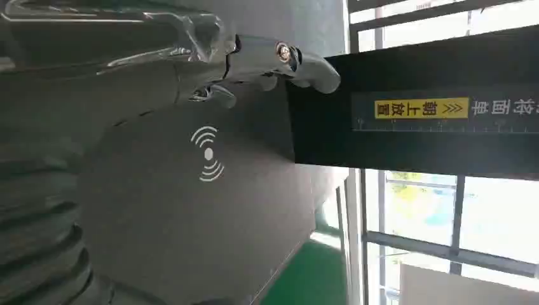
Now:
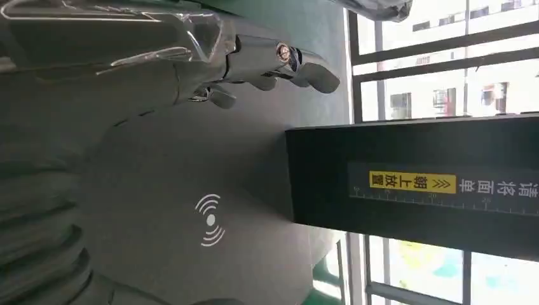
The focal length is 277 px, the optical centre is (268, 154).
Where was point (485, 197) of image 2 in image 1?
[500, 119]
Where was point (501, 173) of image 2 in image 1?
[520, 90]
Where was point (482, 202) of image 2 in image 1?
[495, 124]
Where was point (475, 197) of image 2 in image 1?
[489, 120]
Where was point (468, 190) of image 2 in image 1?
[481, 112]
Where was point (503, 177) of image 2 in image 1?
[521, 95]
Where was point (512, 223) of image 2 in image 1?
[526, 143]
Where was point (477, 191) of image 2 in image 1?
[490, 113]
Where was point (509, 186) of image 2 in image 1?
[527, 104]
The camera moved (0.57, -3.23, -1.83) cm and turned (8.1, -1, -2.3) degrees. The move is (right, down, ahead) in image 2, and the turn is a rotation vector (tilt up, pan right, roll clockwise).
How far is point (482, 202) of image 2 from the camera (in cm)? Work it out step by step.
In image 1: (495, 124)
Lens distortion: small
Without the rotation = (495, 124) rotated by (-8.1, 1, 2.3) degrees = (503, 172)
Disparity in y = 172 - 202 = -30 px
Pixels from centre = 172 - 154 = 18 px
Depth = (focal length * move down - pixels from centre * move ahead) / disparity = (277 * (-3.23) - 18 * (-1.83)) / (-30) = (-894.71 - (-32.94)) / (-30) = -861.77 / (-30) = 28.7 cm
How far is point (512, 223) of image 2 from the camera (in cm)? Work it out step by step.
In image 1: (526, 143)
Lens distortion: small
Without the rotation = (526, 143) rotated by (-8.1, 1, 2.3) degrees = (537, 193)
Disparity in y = 193 - 223 = -30 px
Pixels from centre = 193 - 154 = 39 px
Depth = (focal length * move down - pixels from centre * move ahead) / disparity = (277 * (-3.23) - 39 * (-1.83)) / (-30) = (-894.71 - (-71.37)) / (-30) = -823.34 / (-30) = 27.4 cm
